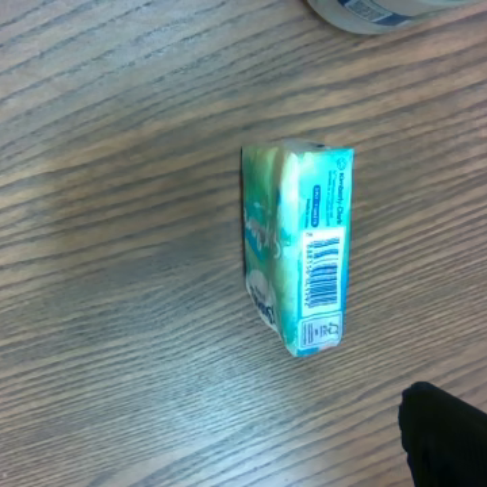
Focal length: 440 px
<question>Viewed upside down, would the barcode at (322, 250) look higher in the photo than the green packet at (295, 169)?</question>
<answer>Yes.</answer>
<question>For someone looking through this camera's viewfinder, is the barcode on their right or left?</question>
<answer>Right.</answer>
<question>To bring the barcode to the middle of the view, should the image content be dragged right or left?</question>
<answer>Left.</answer>
